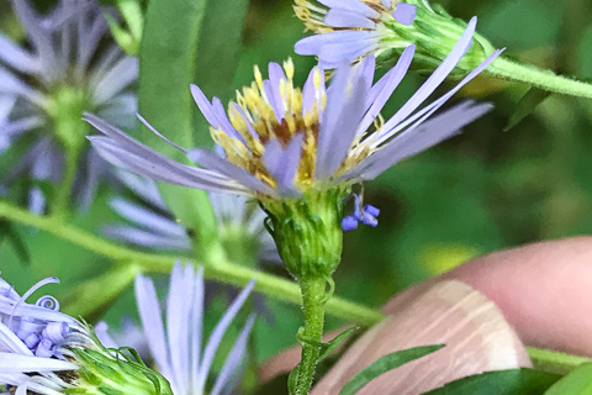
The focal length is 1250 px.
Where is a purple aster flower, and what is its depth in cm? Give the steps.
Pixel: (305, 131)
Endpoints: (109, 161), (486, 105)
Span in the image = sqrt((486 - 109)^2 + (161 - 105)^2) = 381 px
True span ≈ 3.0 cm
Distance = focal length * true span / span in the image = 1250 * 3.0 / 381 = 9.8 cm
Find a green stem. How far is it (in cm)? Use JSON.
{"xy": [111, 248], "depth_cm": 14.0}
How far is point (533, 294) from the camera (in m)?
0.143
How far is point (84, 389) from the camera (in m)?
0.101
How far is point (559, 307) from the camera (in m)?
0.142
